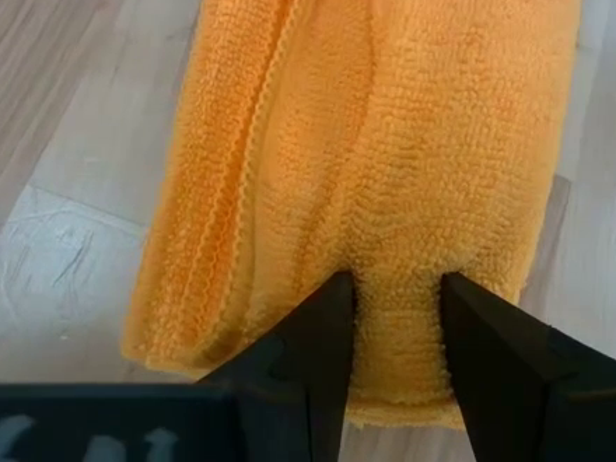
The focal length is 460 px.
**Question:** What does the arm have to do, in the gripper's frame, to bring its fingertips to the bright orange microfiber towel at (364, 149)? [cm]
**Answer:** Along the gripper's own axes, the bright orange microfiber towel at (364, 149) is offset from the fingertips by 0.7 centimetres to the left, 3.5 centimetres up and 0.2 centimetres forward.

